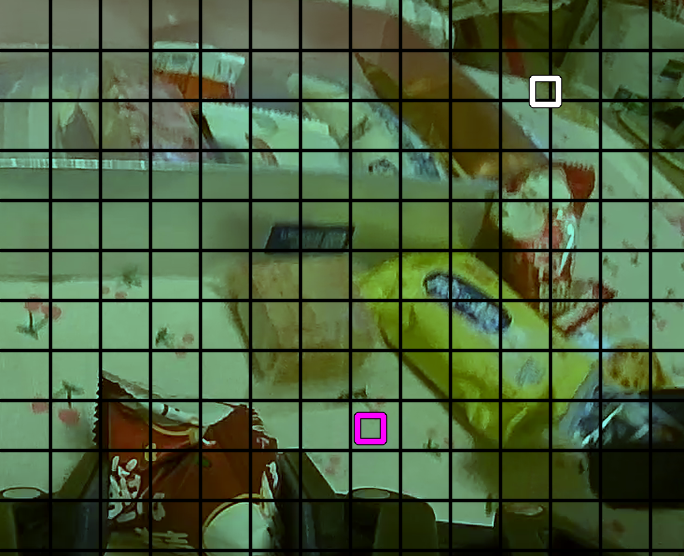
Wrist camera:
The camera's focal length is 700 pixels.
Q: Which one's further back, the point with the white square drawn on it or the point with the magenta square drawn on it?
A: The point with the white square drawn on it.
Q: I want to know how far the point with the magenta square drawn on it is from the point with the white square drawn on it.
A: About 426 mm.
